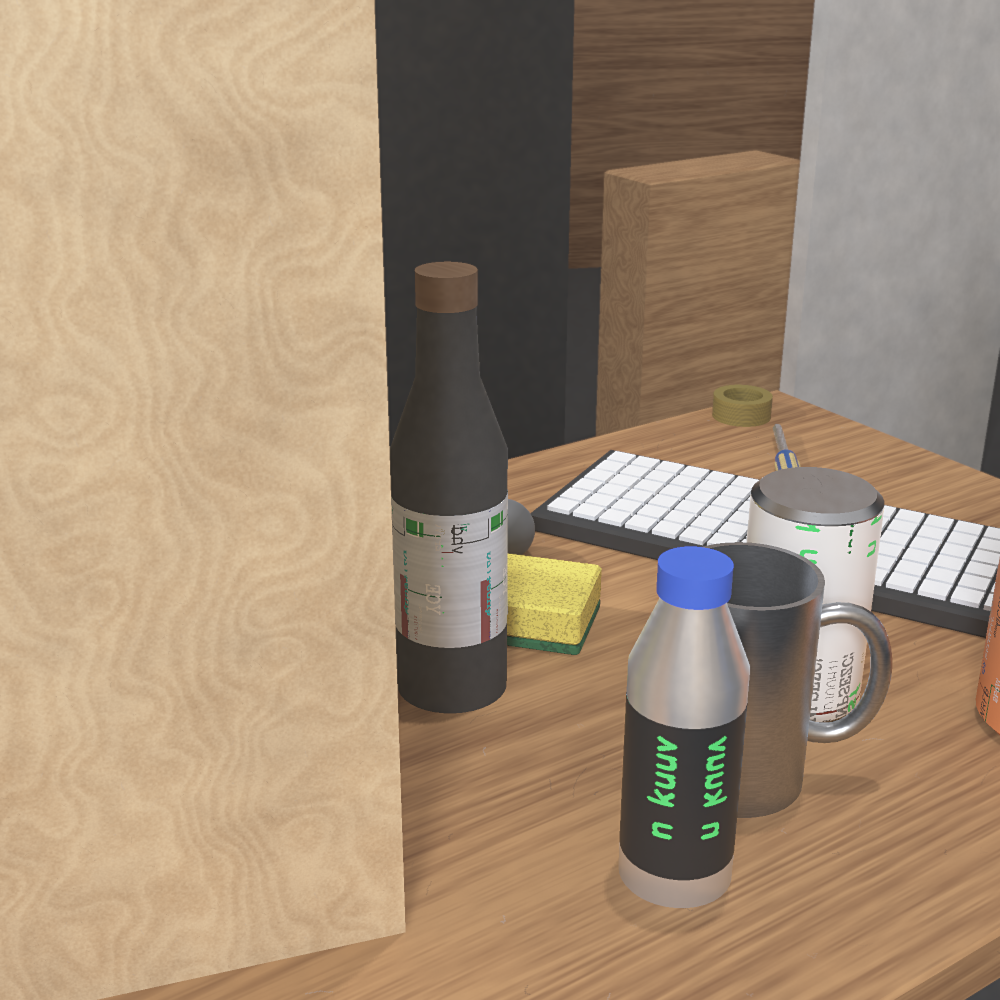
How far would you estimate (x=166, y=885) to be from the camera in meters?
0.530

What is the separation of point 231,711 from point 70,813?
0.069m

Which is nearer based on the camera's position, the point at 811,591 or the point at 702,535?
the point at 811,591

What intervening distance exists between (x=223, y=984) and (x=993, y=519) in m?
0.627

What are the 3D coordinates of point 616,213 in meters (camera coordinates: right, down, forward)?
(0.179, -0.439, 2.112)

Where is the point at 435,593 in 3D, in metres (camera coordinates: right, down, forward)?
(-0.033, 0.047, 0.698)

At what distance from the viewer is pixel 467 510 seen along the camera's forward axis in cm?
68.0

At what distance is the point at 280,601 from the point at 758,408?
2.225 ft

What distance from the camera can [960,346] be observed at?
92.78 inches

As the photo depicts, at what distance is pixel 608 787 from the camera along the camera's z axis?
668 mm

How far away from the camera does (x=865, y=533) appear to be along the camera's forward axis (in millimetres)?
672

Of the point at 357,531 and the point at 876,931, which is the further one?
the point at 876,931

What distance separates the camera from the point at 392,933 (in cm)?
57.4

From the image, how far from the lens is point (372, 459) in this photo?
48.6 centimetres

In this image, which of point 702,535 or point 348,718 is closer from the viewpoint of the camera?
point 348,718

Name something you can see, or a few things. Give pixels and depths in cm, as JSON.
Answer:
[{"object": "bottle", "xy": [684, 736], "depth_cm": 55.4}]

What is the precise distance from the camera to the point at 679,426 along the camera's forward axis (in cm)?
110.7

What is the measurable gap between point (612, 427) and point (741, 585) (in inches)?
62.55
